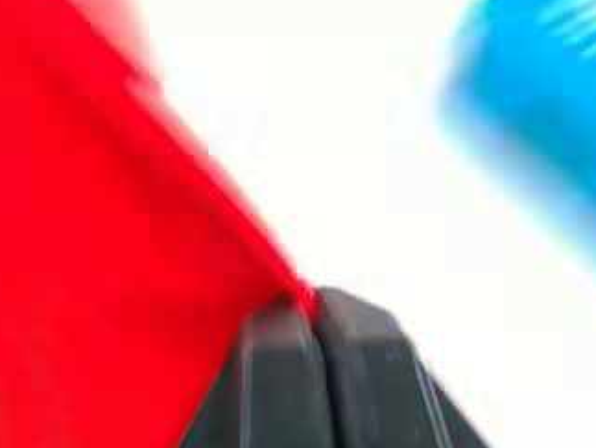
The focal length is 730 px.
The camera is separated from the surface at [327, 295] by 9 centimetres.
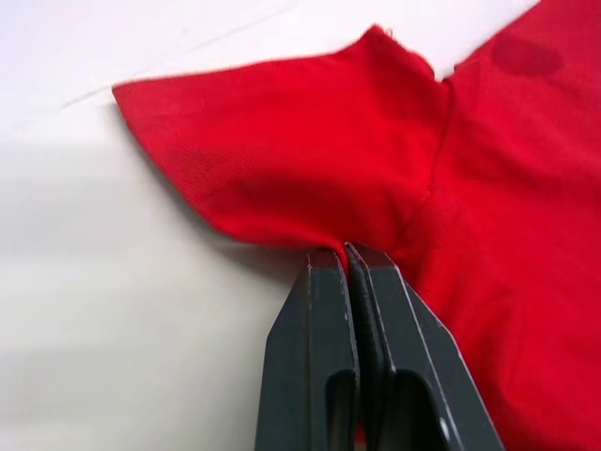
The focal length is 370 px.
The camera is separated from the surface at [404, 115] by 13 centimetres.
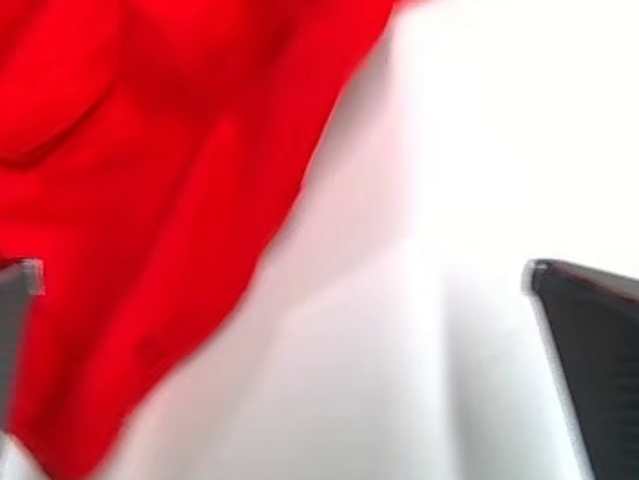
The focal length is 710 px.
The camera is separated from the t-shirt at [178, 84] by 17 centimetres.
